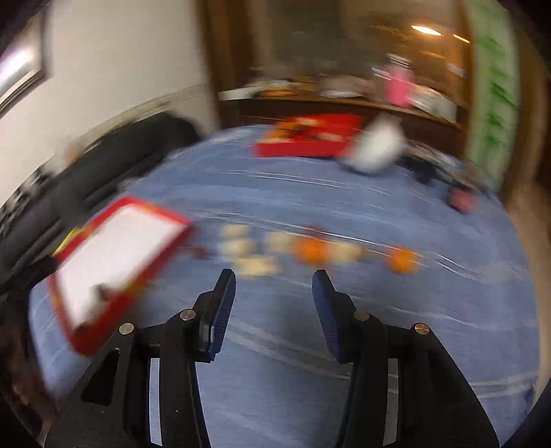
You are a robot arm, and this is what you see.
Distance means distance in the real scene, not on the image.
Measured point to point, the point at [331, 79] and the point at [163, 106] are 112.0 centimetres apart.
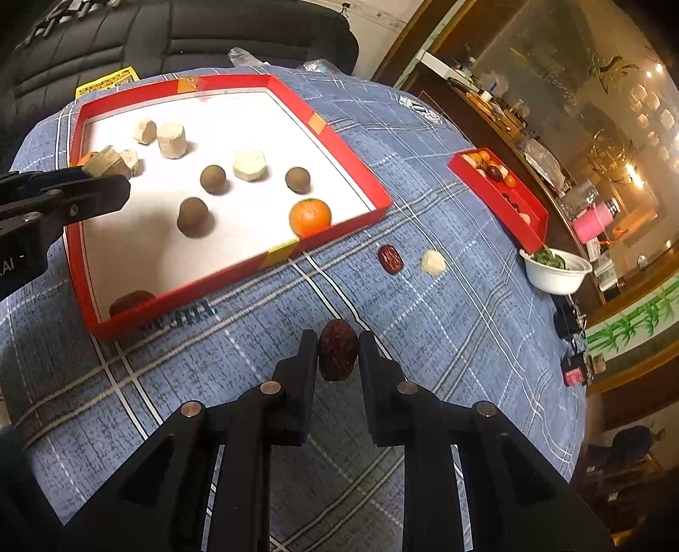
Measured point to point, the point at [361, 60] and the point at [315, 179] are 143.0 centimetres apart.
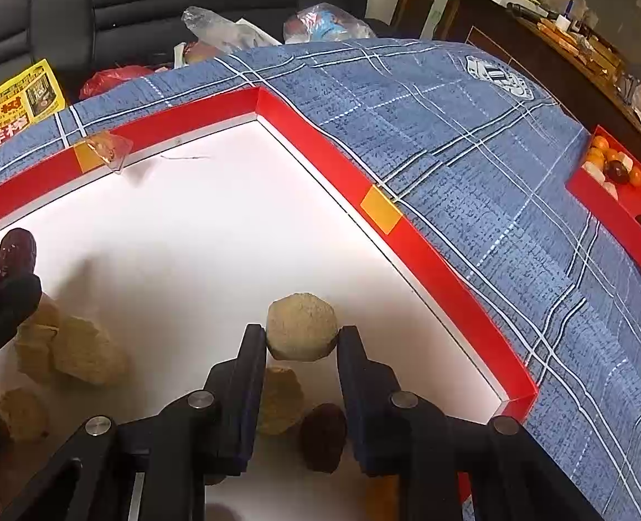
Measured point to point, the point at [177, 338] and the point at [87, 207] are 10.1 centimetres apart.
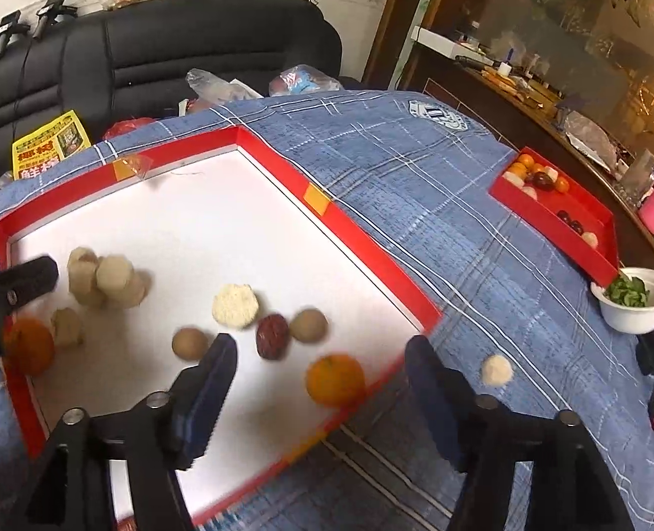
Measured point to point, the point at [322, 70] and the point at [472, 122] are 77.4 centimetres apart.
